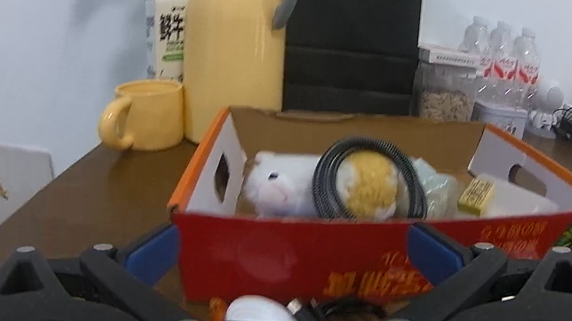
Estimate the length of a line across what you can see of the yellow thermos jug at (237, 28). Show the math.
Actual size ~ 13.1 cm
Endpoints: (185, 20), (285, 36)
Size in pixels = sqrt((285 - 185)**2 + (36 - 20)**2) = 101 px
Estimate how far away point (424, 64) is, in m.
0.552
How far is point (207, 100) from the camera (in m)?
0.444
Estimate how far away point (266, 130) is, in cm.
39.8
